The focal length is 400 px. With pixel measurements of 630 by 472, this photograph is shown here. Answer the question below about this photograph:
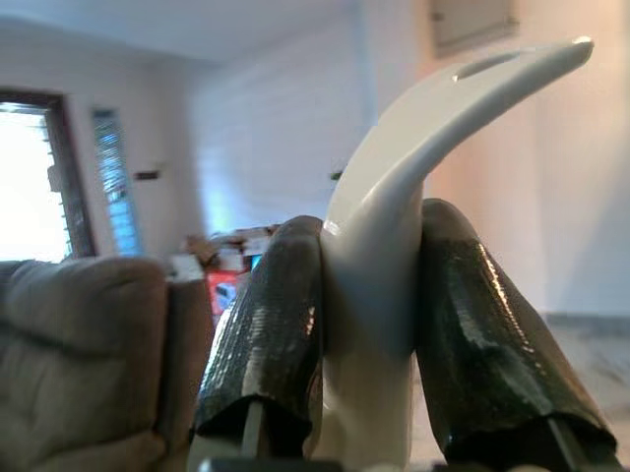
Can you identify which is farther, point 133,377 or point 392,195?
point 133,377

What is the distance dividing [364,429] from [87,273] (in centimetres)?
102.5

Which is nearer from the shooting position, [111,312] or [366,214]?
[366,214]

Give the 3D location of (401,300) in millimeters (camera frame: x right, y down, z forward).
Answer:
(16, 13, 75)

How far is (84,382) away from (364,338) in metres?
1.037

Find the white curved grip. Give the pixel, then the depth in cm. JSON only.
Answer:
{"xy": [413, 177], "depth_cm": 6.6}

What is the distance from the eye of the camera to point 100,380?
885mm

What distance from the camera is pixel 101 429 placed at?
861 millimetres

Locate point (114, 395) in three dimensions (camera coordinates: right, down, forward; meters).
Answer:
(-0.437, 0.360, 0.867)

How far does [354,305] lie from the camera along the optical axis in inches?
2.94

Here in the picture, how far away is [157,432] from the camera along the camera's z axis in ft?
2.997

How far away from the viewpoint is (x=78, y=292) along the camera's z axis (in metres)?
0.932

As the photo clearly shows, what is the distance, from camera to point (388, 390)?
0.278 ft

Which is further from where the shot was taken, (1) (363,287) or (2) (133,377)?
(2) (133,377)

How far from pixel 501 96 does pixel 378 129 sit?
0.025 meters

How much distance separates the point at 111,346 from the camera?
0.885 metres

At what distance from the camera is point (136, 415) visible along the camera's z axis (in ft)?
2.885

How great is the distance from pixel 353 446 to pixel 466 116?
7.6cm
